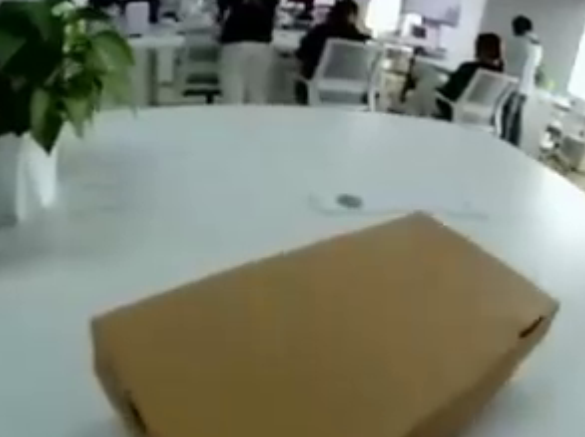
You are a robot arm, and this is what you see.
Out of pixel column 228, row 258 and the closed brown cardboard shoe box at column 320, row 376, which one is the farther away?

Pixel column 228, row 258.

Work out how far pixel column 378, row 118 is from the camera's viewpoint.

Approx. 1.090 m.

Tell me the distance between the camera and pixel column 218, row 268.

Approx. 0.431 m.

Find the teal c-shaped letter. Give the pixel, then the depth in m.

This image doesn't seem to have a teal c-shaped letter in it.

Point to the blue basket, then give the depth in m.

I can't spot any blue basket.

